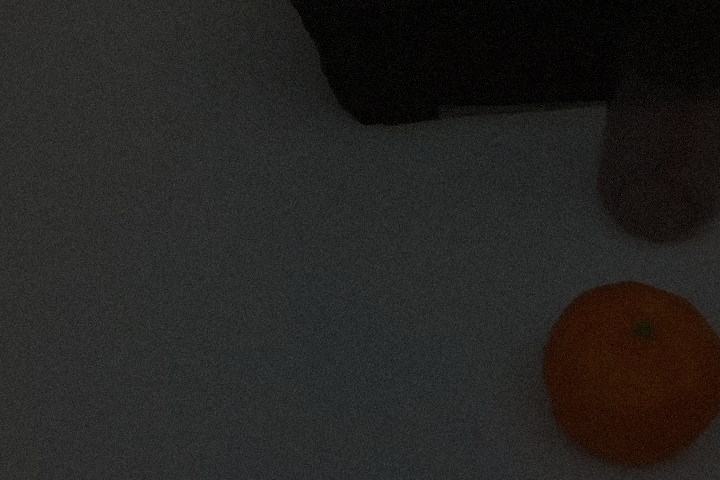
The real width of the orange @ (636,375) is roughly 74 millimetres.
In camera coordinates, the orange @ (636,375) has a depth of 392 millimetres.
